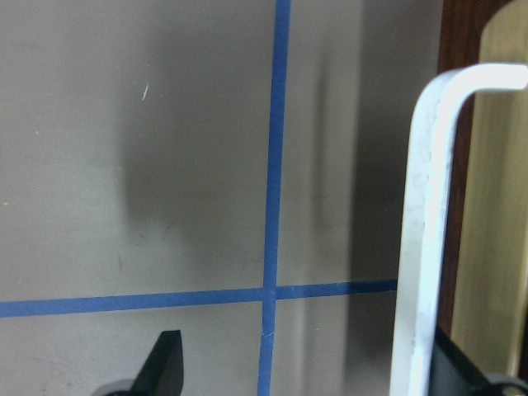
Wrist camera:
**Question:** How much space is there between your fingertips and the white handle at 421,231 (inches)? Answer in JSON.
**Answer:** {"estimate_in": 2.6}

